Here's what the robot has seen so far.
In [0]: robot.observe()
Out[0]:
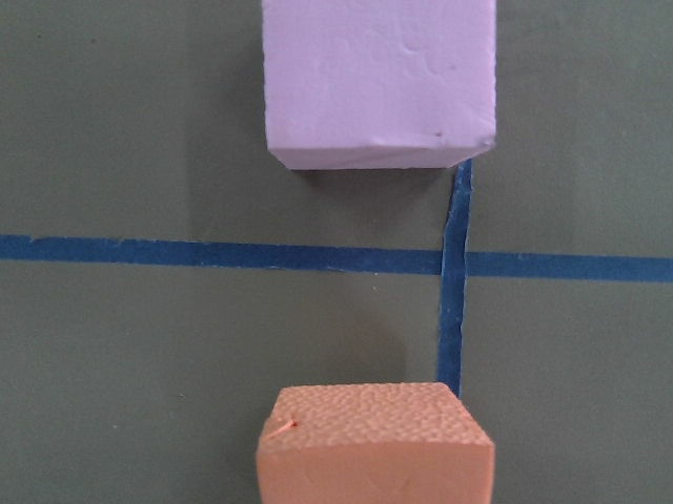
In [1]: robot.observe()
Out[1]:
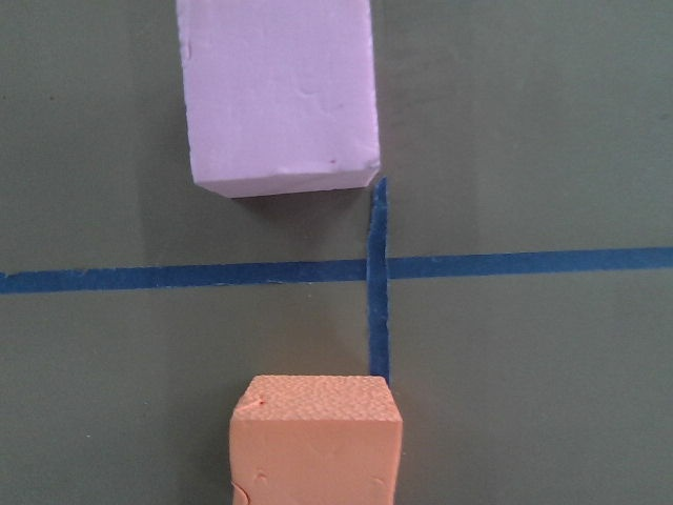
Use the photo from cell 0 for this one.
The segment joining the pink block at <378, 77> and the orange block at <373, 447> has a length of 9.4cm.
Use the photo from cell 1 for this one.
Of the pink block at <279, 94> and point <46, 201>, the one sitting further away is point <46, 201>.
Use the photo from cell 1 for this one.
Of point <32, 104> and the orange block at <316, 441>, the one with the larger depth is point <32, 104>.
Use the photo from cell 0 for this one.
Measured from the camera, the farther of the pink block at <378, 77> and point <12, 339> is point <12, 339>.
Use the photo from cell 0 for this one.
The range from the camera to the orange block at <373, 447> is 11.8cm.
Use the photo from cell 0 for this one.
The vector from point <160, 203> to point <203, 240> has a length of 2.2cm.
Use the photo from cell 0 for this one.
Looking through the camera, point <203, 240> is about 19.1cm away.
